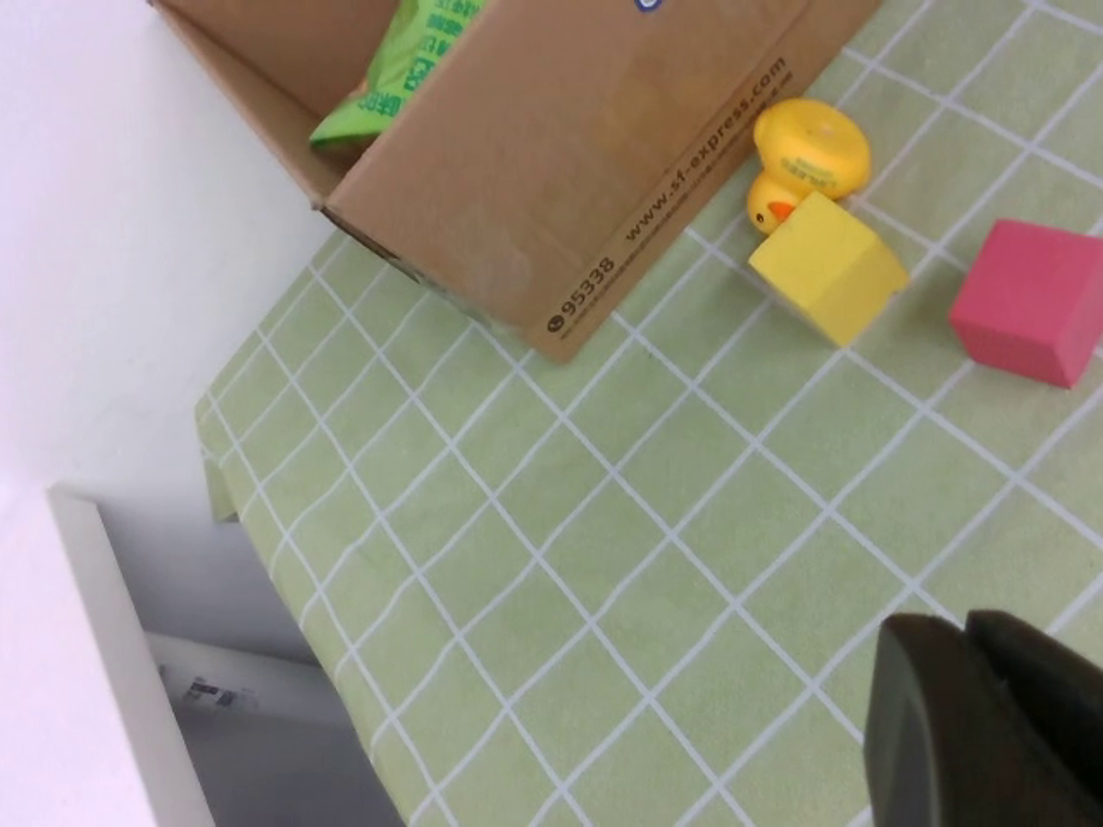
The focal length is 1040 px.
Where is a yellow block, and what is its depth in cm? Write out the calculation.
Pixel: (836, 274)
Endpoints: (784, 220), (878, 314)
Apparent size = √((878 − 784)² + (314 − 220)²) = 133 px
Real size ≈ 5.1 cm
Distance from the camera = focal length × real size / apparent size = 1040 × 5.1 / 133 = 39.9 cm
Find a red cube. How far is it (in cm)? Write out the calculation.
Pixel: (1028, 309)
Endpoints: (1013, 371), (1052, 228)
Apparent size = √((1052 − 1013)² + (371 − 228)²) = 148 px
Real size ≈ 4.9 cm
Distance from the camera = focal length × real size / apparent size = 1040 × 4.9 / 148 = 34.4 cm
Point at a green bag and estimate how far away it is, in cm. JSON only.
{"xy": [426, 26], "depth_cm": 42.3}
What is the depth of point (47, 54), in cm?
48.5
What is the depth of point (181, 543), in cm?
71.4
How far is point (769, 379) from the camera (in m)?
0.419
